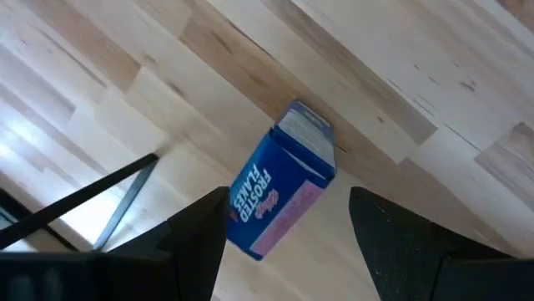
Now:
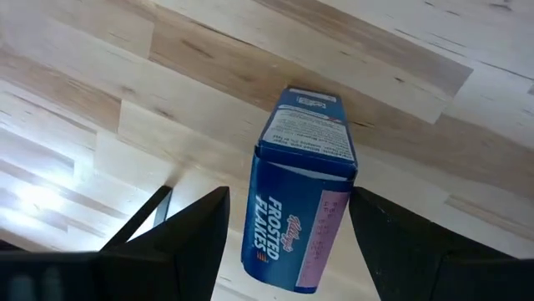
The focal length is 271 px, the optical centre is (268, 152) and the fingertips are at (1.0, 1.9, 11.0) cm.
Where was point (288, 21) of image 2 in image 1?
[306, 46]
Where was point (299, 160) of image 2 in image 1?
[297, 151]
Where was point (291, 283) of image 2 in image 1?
[247, 246]
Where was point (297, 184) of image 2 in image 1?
[290, 168]
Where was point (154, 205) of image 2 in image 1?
[137, 168]
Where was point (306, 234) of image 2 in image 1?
[278, 209]
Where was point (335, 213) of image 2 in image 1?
[307, 201]
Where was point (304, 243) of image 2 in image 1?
[272, 216]
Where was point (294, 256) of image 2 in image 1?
[260, 224]
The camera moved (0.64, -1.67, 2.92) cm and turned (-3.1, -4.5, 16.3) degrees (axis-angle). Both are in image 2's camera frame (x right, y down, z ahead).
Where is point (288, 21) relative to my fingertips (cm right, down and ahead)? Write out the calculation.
In image 1: (306, 46)
Lens distortion: small
Without the rotation = (306, 46) rotated by (3.1, 4.5, -16.3) degrees = (294, 18)
Disparity in x = 294 - 288 = 6 px, too small to triangulate
Estimated depth ≈ 19.4 cm
Right of the camera = (x - centre x) · depth / focal length = (288 - 268) · 19.4 / 271 = 1.4 cm
Down from the camera = (y - centre y) · depth / focal length = (21 - 152) · 19.4 / 271 = -9.4 cm
Offset = (right, down, depth) - fingertips = (1.4, -9.4, 19.4) - (1.0, 1.9, 11.0) = (0.4, -11.3, 8.4) cm
Is that point where the fingertips would close? no
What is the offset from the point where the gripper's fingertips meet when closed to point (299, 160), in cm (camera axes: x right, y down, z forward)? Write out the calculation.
In image 1: (297, 151)
Lens distortion: small
Without the rotation = (297, 151) rotated by (3.1, 4.5, -16.3) degrees = (315, 125)
Disparity in y = 125 - 160 = -35 px
Pixels from centre = 125 - 152 = -27 px
Depth = (focal length · move down - pixels from centre · move ahead) / disparity = (271 · (-1.67) - (-27) · 2.92) / (-35) = (-452.57 - (-78.84)) / (-35) = -373.73 / (-35) = 10.7 cm
Right of the camera = (x - centre x) · depth / focal length = (299 - 268) · 10.7 / 271 = 1.2 cm
Down from the camera = (y - centre y) · depth / focal length = (160 - 152) · 10.7 / 271 = 0.3 cm
Offset = (right, down, depth) - fingertips = (1.2, 0.3, 10.7) - (1.0, 1.9, 11.0) = (0.2, -1.6, -0.3) cm
Is that point where the fingertips would close? maybe
